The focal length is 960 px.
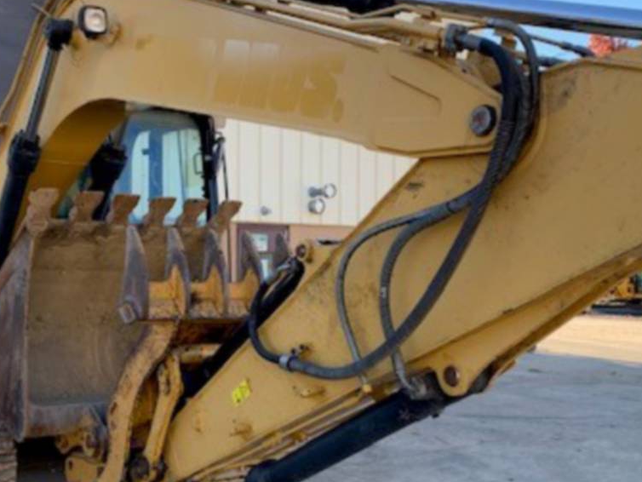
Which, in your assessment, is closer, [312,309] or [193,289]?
[312,309]

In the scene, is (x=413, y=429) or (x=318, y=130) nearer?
(x=318, y=130)

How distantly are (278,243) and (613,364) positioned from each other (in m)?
10.3

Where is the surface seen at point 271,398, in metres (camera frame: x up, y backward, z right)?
(-0.62, -3.74, -0.20)

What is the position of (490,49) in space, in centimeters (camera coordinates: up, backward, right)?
(57, -295, 51)

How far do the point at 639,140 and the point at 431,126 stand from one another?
0.67 m

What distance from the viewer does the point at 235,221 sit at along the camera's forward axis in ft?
46.5

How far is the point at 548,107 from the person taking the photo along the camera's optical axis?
9.67 ft

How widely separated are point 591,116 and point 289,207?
12.3m

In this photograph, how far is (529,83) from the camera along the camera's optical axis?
9.58 ft

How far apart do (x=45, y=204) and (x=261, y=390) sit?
5.74 ft

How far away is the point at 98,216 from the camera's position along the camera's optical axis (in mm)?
5822

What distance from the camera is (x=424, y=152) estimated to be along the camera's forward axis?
3181mm

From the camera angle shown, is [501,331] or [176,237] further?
[176,237]

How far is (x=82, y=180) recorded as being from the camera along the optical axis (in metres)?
5.81

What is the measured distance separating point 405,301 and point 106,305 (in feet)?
8.62

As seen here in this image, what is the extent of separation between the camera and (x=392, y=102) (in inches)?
128

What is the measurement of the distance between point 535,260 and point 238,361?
1406 mm

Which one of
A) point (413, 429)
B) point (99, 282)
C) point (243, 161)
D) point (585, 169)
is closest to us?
point (585, 169)

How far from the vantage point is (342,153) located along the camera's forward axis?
51.8 ft

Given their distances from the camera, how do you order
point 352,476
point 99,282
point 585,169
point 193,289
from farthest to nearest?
point 352,476
point 99,282
point 193,289
point 585,169

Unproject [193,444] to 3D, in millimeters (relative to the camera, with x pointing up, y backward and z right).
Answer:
(-884, -4120, -552)

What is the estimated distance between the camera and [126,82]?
14.3 ft
